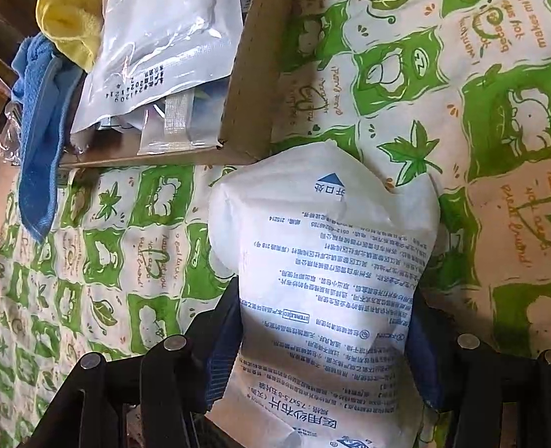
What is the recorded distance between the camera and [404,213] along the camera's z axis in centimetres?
9.9

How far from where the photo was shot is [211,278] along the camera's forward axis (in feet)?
0.473

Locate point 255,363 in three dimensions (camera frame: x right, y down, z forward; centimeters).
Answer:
(-0.9, 4.9, 10.2)

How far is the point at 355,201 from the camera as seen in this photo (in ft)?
0.316

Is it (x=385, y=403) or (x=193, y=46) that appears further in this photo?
(x=193, y=46)

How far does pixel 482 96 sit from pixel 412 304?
0.256 ft

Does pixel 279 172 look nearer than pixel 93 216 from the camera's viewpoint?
Yes

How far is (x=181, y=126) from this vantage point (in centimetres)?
14.4

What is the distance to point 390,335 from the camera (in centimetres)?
8.9

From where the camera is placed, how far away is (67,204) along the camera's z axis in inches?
8.29

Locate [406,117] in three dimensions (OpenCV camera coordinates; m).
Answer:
(0.053, -0.043, 0.113)

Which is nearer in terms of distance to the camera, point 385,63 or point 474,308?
point 474,308

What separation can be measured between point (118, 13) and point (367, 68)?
15.6 cm

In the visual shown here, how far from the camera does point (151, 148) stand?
0.501ft

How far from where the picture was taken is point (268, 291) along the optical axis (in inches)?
3.91

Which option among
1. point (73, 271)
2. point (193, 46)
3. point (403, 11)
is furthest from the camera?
point (73, 271)

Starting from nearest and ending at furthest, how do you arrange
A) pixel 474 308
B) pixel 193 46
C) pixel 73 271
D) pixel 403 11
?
1. pixel 474 308
2. pixel 403 11
3. pixel 193 46
4. pixel 73 271

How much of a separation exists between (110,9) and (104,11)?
30 mm

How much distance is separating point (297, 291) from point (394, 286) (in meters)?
0.030

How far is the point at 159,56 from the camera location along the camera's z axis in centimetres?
13.8

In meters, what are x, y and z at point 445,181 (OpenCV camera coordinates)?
(0.062, -0.015, 0.102)

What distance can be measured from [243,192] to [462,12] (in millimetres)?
113

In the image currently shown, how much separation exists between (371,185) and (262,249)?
1.70 inches
